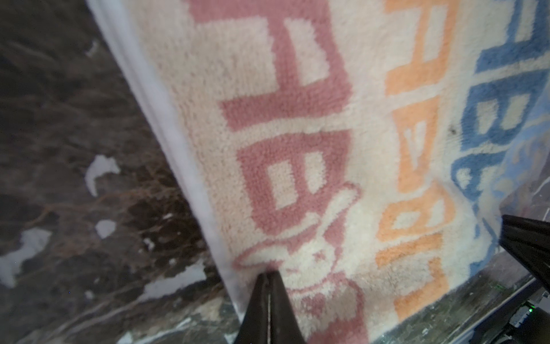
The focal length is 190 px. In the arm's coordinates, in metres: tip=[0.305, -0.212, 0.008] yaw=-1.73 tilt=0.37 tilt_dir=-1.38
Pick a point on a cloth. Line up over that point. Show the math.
Cloth: at (350, 124)
Spot straight below the gripper: (265, 283)
Offset right in the picture ≈ 0.032 m
Offset up in the picture ≈ 0.070 m
Picture right, in the arm's axes = (cos(yaw), sin(yaw)) = (cos(-1.73), sin(-1.73)) = (-0.159, -0.987)
Picture up, in the arm's axes = (-sin(yaw), cos(yaw)) = (0.987, -0.159)
Move = offset right * picture right + offset up * picture up = 0.032 * (-0.159, -0.987) + 0.070 * (0.987, -0.159) = (0.064, -0.043) m
New position = tip + move = (0.305, -0.212) + (0.064, -0.043) = (0.369, -0.255) m
Length of the move = sqrt(0.064^2 + (-0.043)^2) = 0.077 m
Already lined up (within 0.02 m)? 0.077 >= 0.02, so no
